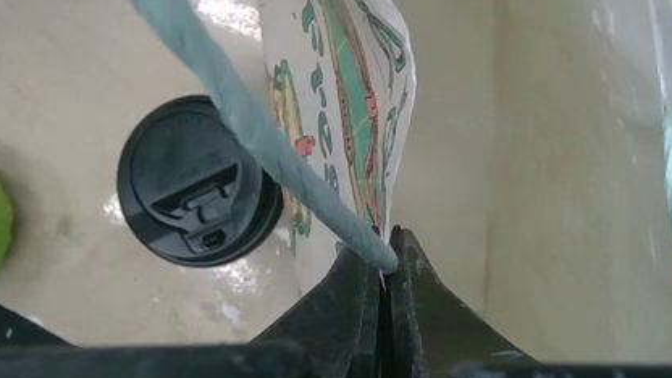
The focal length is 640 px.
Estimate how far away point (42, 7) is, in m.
0.46
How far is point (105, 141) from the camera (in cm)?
44.9
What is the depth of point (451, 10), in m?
0.42
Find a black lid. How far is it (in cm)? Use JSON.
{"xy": [197, 199], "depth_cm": 32.3}
